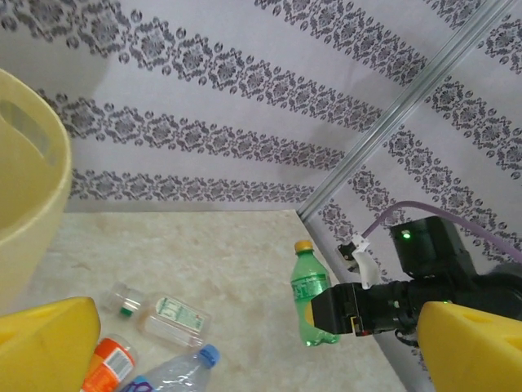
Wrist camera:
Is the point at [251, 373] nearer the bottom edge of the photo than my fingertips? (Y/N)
Y
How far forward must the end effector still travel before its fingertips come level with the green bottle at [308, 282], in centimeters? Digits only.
30.9
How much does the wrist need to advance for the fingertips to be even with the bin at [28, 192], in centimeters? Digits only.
23.8
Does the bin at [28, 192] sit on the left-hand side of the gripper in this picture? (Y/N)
Y
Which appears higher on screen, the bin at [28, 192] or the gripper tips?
the bin at [28, 192]
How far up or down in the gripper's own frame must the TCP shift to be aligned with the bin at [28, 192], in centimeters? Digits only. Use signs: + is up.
-7.1
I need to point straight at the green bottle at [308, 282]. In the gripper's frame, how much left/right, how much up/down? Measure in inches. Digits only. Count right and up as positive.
3.0, -9.9
